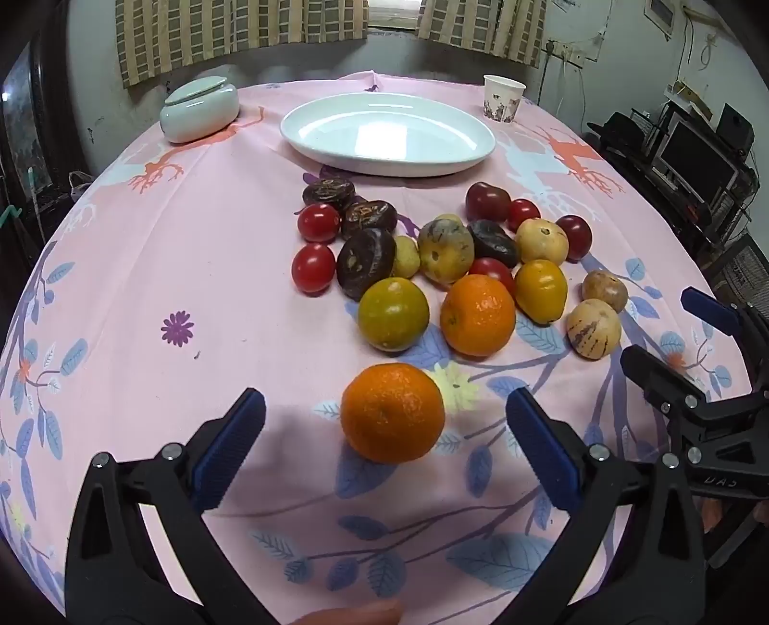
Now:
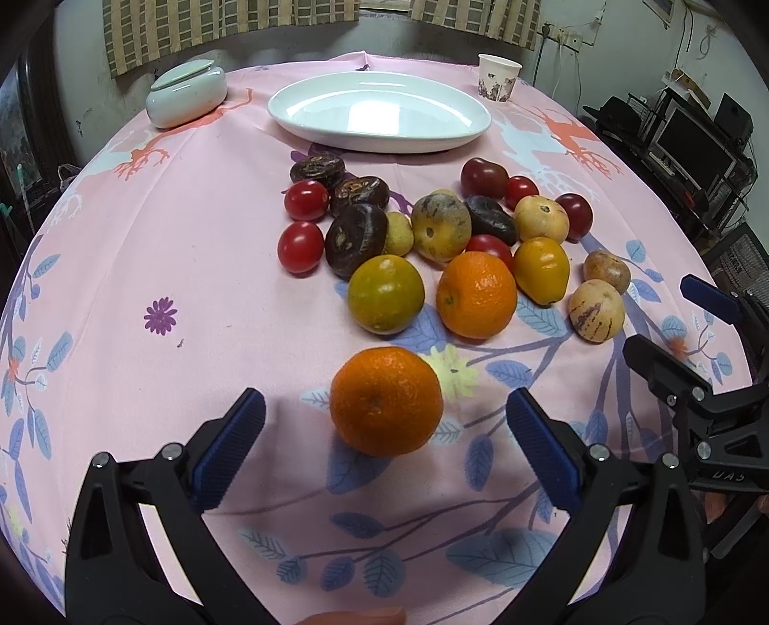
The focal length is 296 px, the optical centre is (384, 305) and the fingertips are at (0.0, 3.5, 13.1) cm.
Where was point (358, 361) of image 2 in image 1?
[367, 375]
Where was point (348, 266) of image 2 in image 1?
[358, 287]
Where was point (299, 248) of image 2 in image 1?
[312, 269]
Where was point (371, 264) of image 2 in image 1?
[380, 286]
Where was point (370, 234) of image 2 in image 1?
[379, 258]
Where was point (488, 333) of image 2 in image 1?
[489, 351]
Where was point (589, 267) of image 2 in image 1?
[587, 287]
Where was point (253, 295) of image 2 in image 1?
[267, 312]
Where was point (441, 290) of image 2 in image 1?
[445, 310]
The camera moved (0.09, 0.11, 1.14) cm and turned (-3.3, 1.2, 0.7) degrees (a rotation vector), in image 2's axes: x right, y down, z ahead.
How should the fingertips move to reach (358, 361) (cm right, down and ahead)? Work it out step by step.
Match in image 1: (367, 375)
Lens distortion: small
With the camera's turn undone = (367, 375) rotated by (3.3, -1.2, -0.7) degrees = (362, 358)
Parallax in x = 362 − 358 = 4 px, too small to triangulate
Estimated depth ≈ 11.2 cm
Right of the camera = (x − centre x) × depth ÷ focal length = (358 − 384) × 11.2 ÷ 296 = -1.0 cm
Down from the camera = (y − centre y) × depth ÷ focal length = (361 − 305) × 11.2 ÷ 296 = 2.1 cm
Offset = (right, down, depth) − fingertips = (-1.0, 2.1, 11.2) − (0.0, 3.5, 13.1) = (-1.0, -1.4, -1.9) cm
Between the fingers? maybe
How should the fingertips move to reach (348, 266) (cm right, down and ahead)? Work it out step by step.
Match in image 1: (358, 287)
Lens distortion: small
With the camera's turn undone = (358, 287) rotated by (3.3, -1.2, -0.7) degrees = (351, 270)
Parallax in y = 270 − 266 = 4 px, too small to triangulate
Estimated depth ≈ 15.9 cm
Right of the camera = (x − centre x) × depth ÷ focal length = (348 − 384) × 15.9 ÷ 296 = -1.9 cm
Down from the camera = (y − centre y) × depth ÷ focal length = (266 − 305) × 15.9 ÷ 296 = -2.1 cm
Offset = (right, down, depth) − fingertips = (-1.9, -2.1, 15.9) − (0.0, 3.5, 13.1) = (-1.9, -5.6, 2.8) cm
Between the fingers? no
